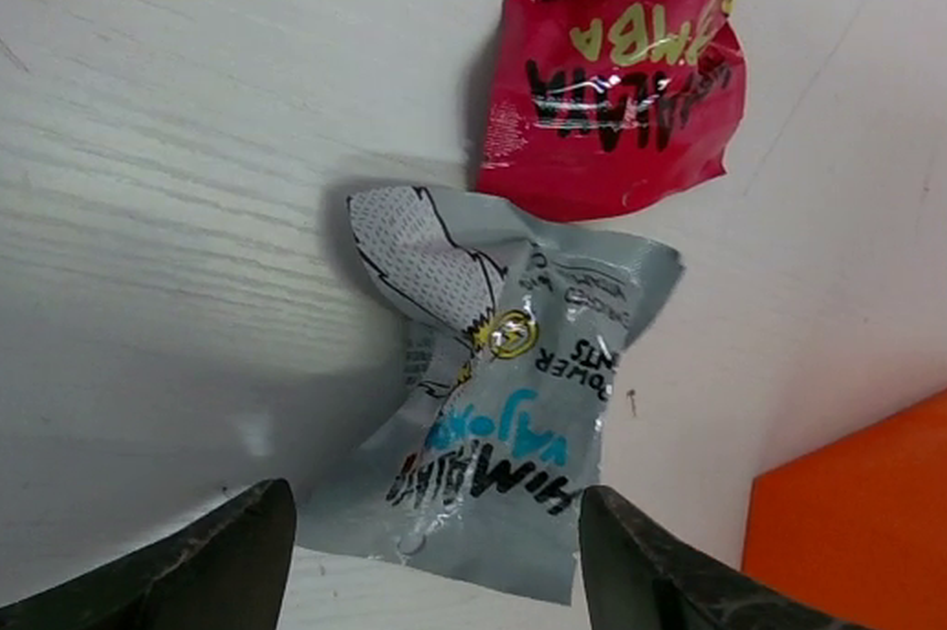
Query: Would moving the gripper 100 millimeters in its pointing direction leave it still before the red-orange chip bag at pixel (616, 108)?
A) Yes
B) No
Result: B
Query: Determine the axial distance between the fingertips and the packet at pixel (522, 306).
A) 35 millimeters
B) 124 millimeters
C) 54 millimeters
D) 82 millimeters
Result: A
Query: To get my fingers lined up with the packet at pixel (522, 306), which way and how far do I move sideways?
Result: Right by 19 millimeters.
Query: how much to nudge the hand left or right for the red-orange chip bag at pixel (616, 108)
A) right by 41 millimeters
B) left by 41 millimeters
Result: A
